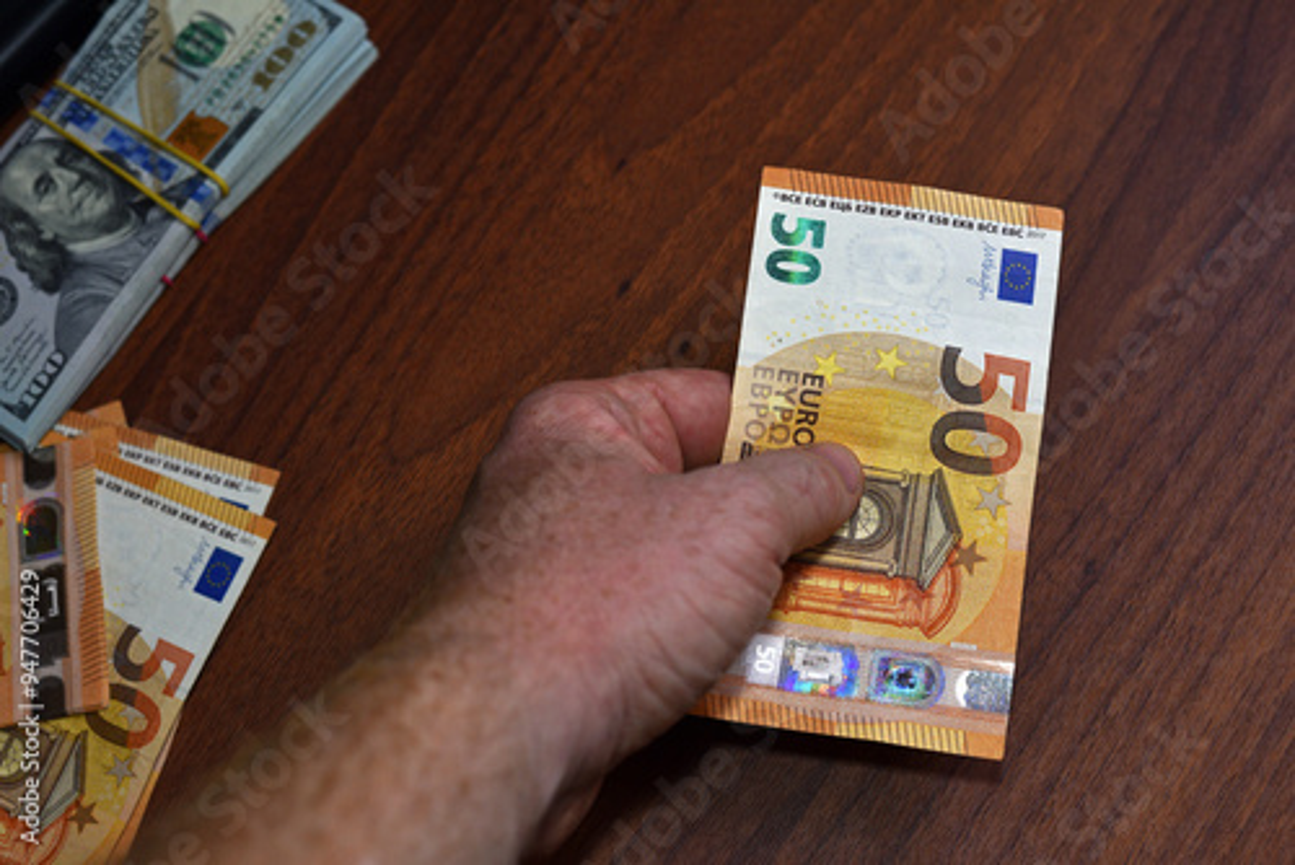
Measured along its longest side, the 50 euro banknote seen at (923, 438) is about 13.7 cm.
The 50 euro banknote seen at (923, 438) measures 7.7 cm across.
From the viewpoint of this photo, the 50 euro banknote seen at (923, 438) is 35.6 cm away.
